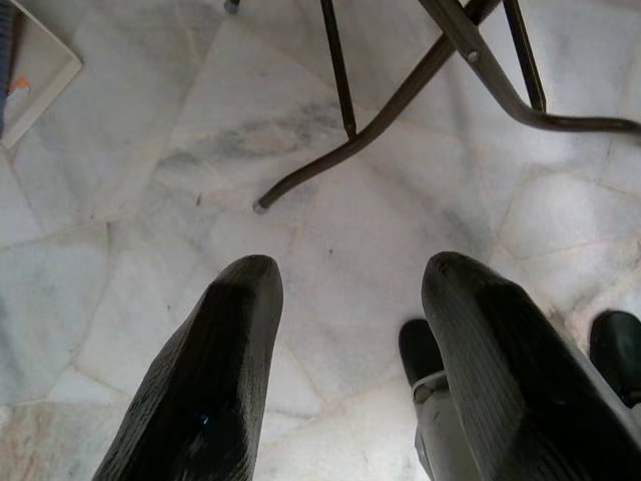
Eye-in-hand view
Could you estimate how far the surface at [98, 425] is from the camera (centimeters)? 76.0 cm.
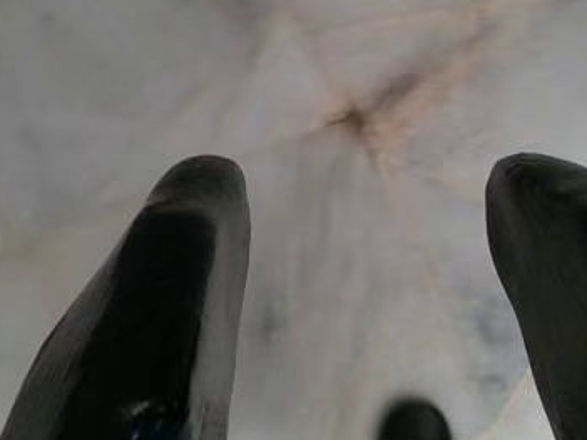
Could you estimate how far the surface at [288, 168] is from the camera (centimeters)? 68.5 cm.
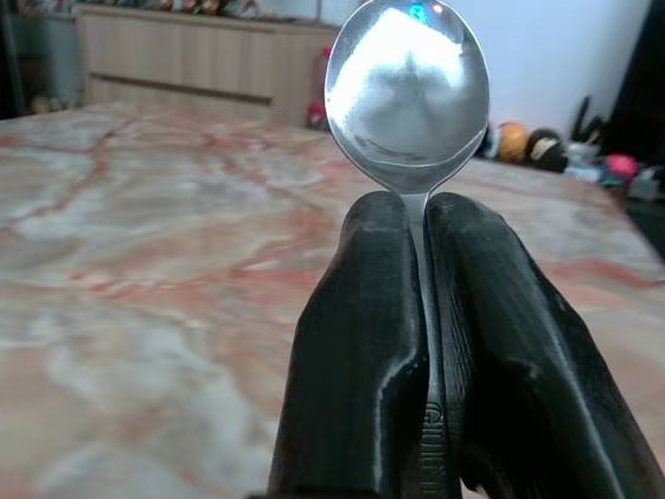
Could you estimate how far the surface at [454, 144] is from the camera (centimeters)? 11.5 cm.
